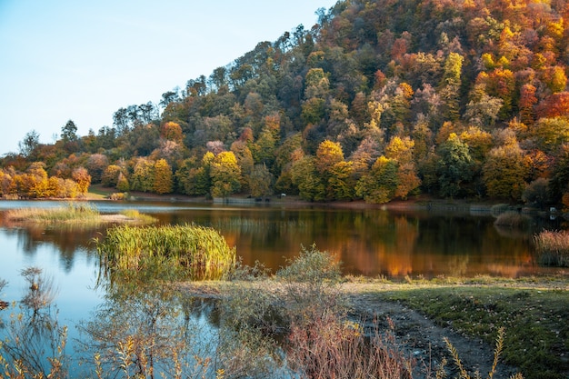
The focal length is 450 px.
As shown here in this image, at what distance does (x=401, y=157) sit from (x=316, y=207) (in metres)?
16.3

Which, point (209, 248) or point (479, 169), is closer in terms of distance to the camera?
point (209, 248)

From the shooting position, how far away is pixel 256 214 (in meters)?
51.1

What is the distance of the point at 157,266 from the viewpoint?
9.22 metres

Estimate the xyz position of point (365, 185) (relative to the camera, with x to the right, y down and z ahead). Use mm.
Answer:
(13021, -582, 72562)

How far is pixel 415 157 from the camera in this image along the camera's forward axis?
76.9m

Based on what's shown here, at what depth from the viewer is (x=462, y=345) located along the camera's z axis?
9.44 m

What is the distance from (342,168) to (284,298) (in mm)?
65144

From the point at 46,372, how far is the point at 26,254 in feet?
55.4

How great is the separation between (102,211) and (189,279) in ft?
122

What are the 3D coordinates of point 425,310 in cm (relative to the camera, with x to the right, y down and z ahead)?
(373, 319, 1198)

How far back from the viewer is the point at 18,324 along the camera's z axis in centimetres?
1127

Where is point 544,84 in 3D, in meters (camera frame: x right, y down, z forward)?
(45.65, -18.55, 79.75)

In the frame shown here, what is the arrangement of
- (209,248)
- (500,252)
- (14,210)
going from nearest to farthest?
(209,248)
(500,252)
(14,210)

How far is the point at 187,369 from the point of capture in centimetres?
733

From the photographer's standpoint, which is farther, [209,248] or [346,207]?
[346,207]

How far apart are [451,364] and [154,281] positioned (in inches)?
237

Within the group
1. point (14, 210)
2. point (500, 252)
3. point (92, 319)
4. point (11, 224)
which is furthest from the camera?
point (14, 210)

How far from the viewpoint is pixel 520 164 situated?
59375 mm

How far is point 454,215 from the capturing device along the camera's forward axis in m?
54.1

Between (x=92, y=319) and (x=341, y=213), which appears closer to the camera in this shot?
(x=92, y=319)

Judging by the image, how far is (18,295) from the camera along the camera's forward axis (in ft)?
47.7

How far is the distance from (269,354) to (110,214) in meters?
41.5
